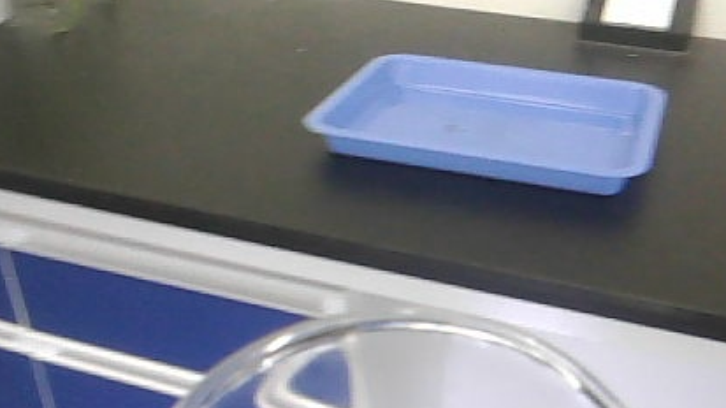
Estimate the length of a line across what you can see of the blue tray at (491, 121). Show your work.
Physical size ≈ 33.4 cm
Opposite edges: (323, 99), (658, 144)
Apparent size = √((658 − 323)² + (144 − 99)²) = 338 px
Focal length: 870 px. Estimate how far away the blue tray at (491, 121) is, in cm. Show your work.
Distance from the camera = focal length × physical size ÷ apparent size = 870 × 33.4 ÷ 338 = 86.0 cm
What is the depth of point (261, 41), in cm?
114.3
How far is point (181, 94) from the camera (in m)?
0.979
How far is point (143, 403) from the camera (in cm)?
96.6
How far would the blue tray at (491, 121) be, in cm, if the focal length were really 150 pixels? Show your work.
Distance from the camera = focal length × physical size ÷ apparent size = 150 × 33.4 ÷ 338 = 14.8 cm
